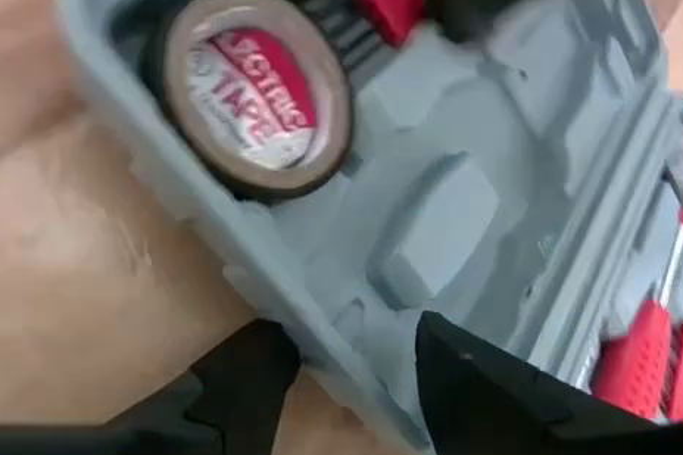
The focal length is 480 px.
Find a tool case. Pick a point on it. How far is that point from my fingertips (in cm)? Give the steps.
Where the fingertips would meet: pixel (352, 334), depth ~ 11.0 cm
Tool case: pixel (483, 217), depth ~ 12.1 cm
Ahead = object depth - fingertip depth = 12.1 - 11.0 = 1.1 cm
Right of the fingertips ~ 3.4 cm
Down from the fingertips ~ -2.8 cm
Distance = sqrt(ahead**2 + right**2 + down**2) = sqrt(1.1**2 + 3.4**2 + (-2.8)**2) = 4.5 cm
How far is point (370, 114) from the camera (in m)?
0.11
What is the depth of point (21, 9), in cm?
7.9
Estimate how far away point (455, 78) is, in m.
0.13
